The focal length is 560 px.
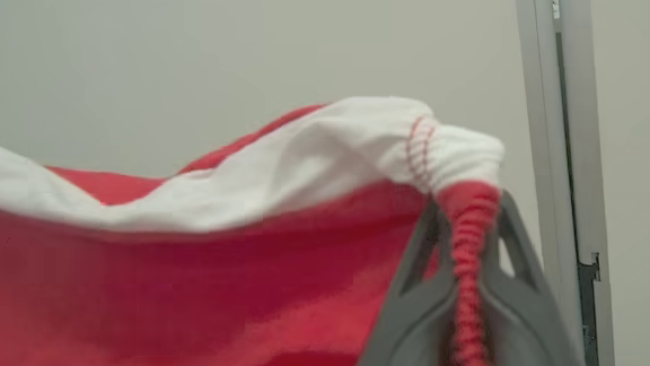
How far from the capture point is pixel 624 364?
565 millimetres

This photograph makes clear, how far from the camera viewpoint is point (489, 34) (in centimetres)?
55.7

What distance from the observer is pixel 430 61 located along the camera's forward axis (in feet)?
1.96

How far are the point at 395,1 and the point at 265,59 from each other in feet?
0.60

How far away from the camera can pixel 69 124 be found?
35.41 inches

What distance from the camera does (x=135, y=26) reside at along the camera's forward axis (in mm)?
797

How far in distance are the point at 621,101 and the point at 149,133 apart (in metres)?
0.61

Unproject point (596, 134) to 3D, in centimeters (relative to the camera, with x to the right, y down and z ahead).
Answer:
(27.5, -4.8, 52.8)

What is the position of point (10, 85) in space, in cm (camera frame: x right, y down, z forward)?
(-45.8, -14.8, 94.5)

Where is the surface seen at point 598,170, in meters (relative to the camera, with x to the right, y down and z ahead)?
(0.280, -0.012, 0.534)

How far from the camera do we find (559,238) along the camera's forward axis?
56.7 cm

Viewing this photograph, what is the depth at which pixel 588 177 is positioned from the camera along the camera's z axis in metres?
0.54

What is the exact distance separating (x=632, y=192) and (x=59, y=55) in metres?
0.79

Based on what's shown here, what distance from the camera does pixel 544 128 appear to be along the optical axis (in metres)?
0.55

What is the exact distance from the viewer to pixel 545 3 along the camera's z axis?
52.3cm

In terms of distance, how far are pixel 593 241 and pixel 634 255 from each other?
0.149ft

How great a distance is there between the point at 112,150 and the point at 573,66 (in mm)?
644
